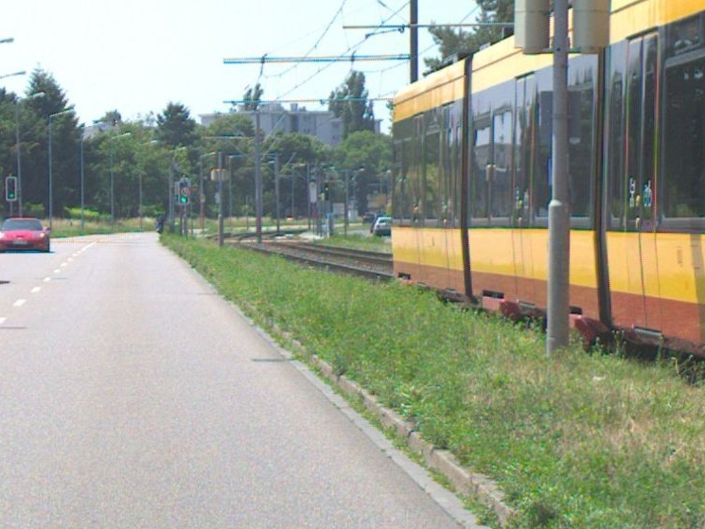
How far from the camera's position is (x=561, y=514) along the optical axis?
47.1ft

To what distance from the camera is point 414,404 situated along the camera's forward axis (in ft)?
76.6

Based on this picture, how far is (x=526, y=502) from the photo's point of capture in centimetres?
1616

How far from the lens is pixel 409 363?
2671 centimetres

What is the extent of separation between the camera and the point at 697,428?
18.1m

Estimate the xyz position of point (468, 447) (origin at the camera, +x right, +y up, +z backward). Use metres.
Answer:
(0.69, -1.08, -19.33)

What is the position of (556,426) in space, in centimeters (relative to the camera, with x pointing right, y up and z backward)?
(123, -97, -1968)

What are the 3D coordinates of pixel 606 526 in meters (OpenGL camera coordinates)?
(1.09, -1.13, -14.11)

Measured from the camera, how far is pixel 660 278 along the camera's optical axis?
26850 millimetres

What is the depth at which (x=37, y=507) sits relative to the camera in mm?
16869

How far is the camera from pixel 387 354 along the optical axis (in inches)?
1097

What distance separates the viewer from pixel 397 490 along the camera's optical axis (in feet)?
59.4
